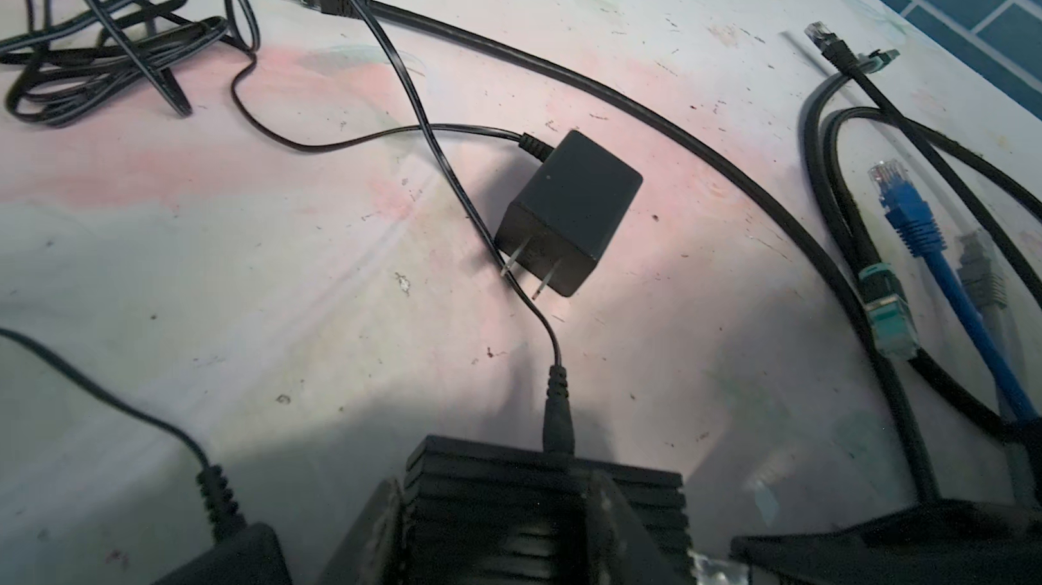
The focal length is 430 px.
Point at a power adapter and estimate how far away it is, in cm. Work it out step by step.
Pixel: (566, 213)
Edges: (527, 270), (610, 153)
Span in pixels = sqrt((610 - 527)^2 + (270 - 153)^2) = 143 px
Physical span ≈ 5.5 cm
Distance = focal length * physical span / span in pixels = 430 * 5.5 / 143 = 16.5 cm
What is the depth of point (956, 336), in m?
0.22
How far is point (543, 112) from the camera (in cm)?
21.8
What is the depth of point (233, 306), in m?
0.13
